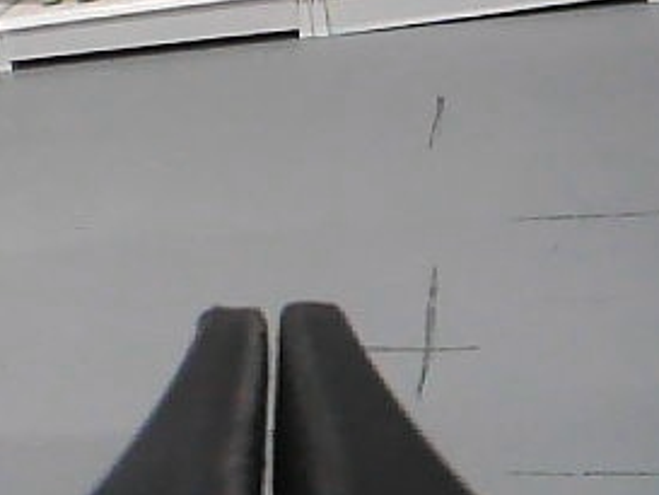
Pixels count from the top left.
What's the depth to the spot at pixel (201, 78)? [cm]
about 304.8 cm
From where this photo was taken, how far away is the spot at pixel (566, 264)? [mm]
about 1986 mm
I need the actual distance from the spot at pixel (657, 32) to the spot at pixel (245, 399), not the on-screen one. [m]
about 2.916 m
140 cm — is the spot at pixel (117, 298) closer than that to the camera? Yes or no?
no
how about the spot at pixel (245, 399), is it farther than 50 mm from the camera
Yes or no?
yes
